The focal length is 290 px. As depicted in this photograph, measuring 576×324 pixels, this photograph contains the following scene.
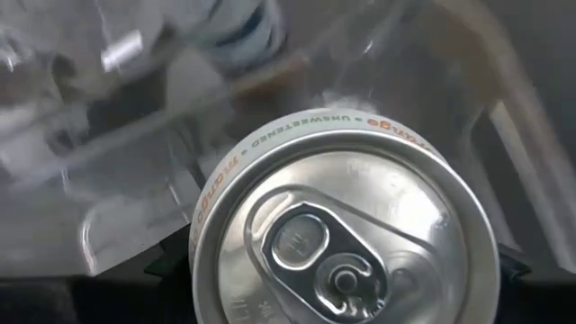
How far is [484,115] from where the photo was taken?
7.73 inches

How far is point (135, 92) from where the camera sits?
0.693ft

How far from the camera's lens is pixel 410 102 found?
19.9 cm

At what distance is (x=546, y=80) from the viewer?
19.5cm

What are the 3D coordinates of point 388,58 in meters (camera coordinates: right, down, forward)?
(0.068, -0.072, 0.201)

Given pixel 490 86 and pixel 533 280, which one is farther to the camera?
pixel 490 86

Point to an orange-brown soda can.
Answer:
[346,238]

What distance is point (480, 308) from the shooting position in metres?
0.063

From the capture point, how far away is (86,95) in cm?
21.4

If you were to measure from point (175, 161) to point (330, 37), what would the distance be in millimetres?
140

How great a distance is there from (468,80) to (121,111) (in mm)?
245

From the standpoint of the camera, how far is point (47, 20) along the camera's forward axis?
0.712ft

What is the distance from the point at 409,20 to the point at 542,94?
0.336 feet

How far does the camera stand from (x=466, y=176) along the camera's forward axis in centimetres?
19.5

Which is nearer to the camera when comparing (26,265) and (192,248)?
(192,248)

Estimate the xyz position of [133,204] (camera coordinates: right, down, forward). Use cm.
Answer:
(-11.2, 3.0, 21.0)

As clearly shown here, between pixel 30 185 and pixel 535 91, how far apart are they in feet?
1.202
